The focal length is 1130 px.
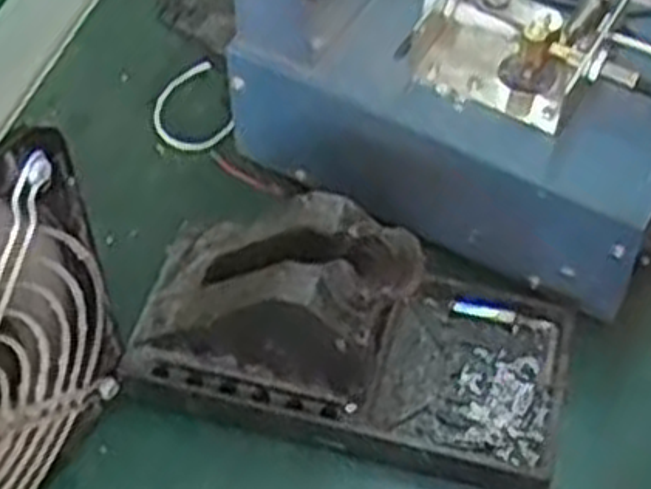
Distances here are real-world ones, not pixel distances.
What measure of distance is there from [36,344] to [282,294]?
0.08 m

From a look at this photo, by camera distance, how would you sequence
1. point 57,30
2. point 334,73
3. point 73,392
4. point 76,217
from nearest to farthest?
point 76,217 → point 73,392 → point 334,73 → point 57,30

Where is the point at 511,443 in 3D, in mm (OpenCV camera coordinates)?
(68, 72, 412)

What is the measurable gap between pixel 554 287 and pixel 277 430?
122 mm

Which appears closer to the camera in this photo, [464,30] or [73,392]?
[73,392]

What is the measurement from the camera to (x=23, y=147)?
12.46 inches

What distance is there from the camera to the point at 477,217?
1.449 ft

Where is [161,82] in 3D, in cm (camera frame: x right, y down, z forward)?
(-7.7, -7.6, 53.5)

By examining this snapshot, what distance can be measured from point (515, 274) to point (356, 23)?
0.394 feet

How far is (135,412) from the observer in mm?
426

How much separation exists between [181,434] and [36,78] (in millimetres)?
201

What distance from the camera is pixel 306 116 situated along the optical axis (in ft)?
1.48

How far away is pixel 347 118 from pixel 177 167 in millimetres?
104

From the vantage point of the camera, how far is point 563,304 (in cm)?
44.8

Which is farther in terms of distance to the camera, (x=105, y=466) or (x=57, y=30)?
(x=57, y=30)

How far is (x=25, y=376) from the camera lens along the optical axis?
1.195 feet

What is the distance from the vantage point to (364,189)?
47.1cm

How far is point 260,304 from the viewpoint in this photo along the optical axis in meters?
0.38

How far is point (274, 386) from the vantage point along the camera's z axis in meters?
0.41

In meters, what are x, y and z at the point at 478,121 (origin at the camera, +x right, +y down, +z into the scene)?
(0.058, -0.047, 0.424)

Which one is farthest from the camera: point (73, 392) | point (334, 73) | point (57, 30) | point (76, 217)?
point (57, 30)

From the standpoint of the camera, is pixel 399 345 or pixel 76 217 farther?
pixel 399 345

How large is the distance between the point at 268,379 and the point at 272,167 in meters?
0.11
